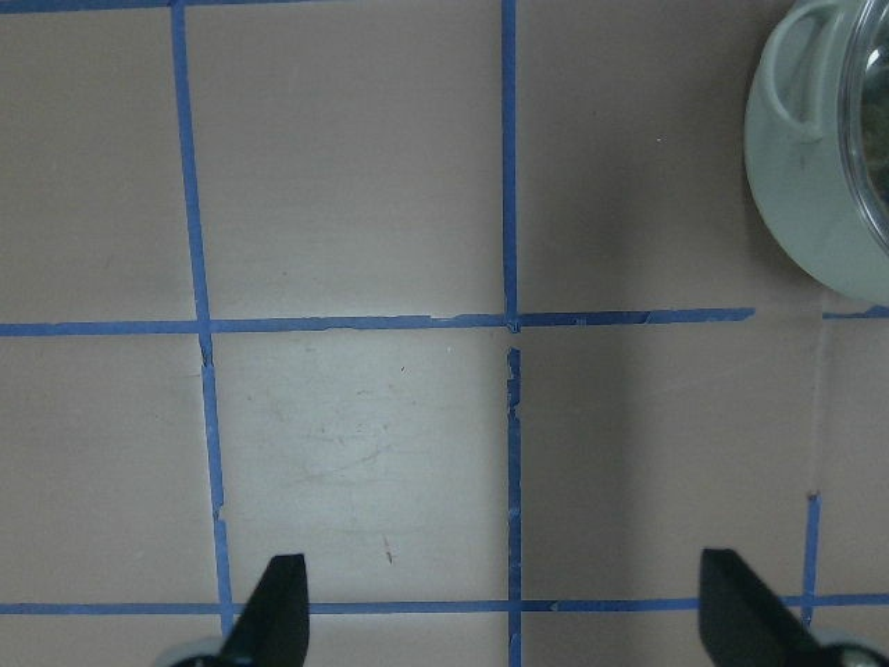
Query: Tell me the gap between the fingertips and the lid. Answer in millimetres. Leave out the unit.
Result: 342
